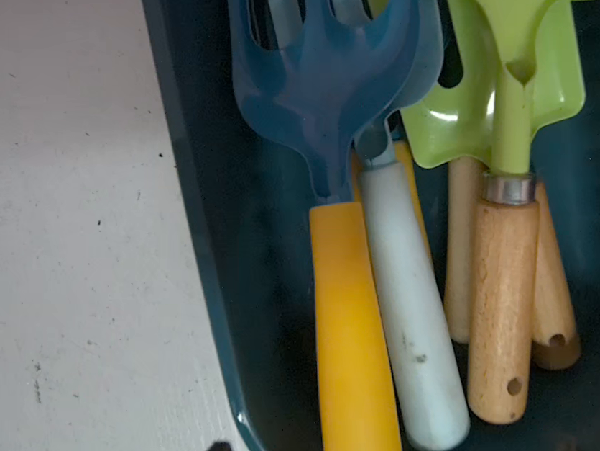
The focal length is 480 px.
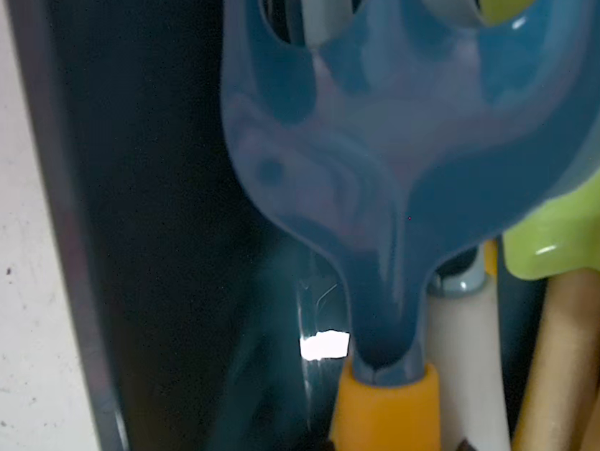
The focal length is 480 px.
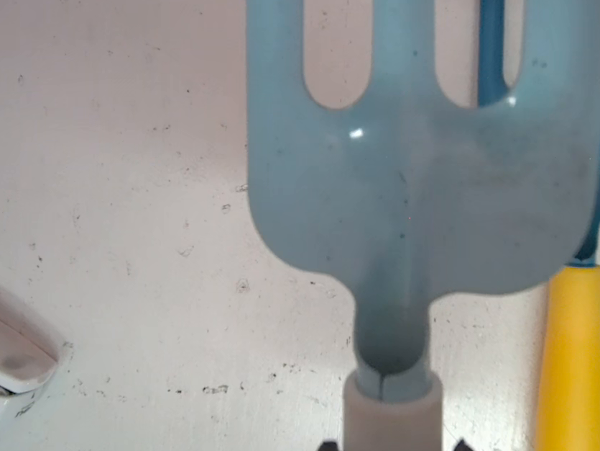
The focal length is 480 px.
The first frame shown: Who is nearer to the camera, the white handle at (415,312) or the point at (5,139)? The white handle at (415,312).
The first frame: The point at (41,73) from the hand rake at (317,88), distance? 13.1 centimeters.
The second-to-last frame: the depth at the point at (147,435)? 9.5 centimeters.
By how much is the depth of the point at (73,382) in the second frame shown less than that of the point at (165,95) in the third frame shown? 4.1 centimeters.
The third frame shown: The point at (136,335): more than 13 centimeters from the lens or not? Yes.
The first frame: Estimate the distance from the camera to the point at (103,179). 22.6 centimeters.
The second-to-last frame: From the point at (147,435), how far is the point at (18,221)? 8.8 centimeters.
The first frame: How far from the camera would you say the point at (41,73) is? 22.2 centimeters.
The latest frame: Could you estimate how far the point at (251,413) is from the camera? 21.3 centimeters.
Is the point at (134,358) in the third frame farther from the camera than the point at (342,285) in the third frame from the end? Yes.
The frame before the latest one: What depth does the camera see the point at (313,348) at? 14.7 centimeters.
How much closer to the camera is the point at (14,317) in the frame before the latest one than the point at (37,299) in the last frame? 7.8 centimeters.
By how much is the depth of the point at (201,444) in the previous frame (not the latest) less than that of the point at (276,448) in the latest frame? 10.0 centimeters.
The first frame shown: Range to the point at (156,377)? 24.0 centimeters.
